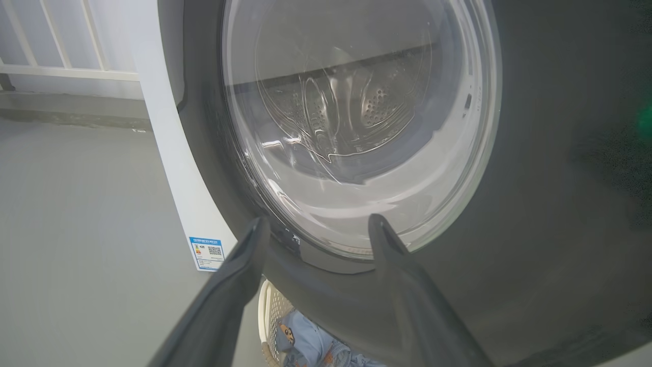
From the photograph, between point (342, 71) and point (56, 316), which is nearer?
point (342, 71)

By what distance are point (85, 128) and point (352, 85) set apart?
4.178 ft

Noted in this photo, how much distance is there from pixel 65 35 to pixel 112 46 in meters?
0.197

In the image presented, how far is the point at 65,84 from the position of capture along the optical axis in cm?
107.2

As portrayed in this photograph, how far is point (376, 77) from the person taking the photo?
365mm

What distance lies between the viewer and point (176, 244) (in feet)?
2.100

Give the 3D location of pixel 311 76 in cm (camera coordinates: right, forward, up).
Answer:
(-1.9, 36.5, 14.5)

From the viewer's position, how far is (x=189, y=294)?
53.4 centimetres

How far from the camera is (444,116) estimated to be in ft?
1.221

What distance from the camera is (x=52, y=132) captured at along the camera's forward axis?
40.64 inches

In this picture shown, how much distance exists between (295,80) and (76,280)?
25.37 inches

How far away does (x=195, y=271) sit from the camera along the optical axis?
579 millimetres

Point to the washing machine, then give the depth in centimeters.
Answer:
[167, 152], 39.8 centimeters

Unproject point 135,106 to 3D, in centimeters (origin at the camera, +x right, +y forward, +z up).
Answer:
(-85.2, 110.9, 31.7)

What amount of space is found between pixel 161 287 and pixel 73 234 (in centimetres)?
32.5

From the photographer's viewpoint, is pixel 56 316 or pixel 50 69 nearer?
pixel 56 316

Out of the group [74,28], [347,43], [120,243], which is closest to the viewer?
[347,43]

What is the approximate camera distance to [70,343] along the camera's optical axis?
1.399 ft
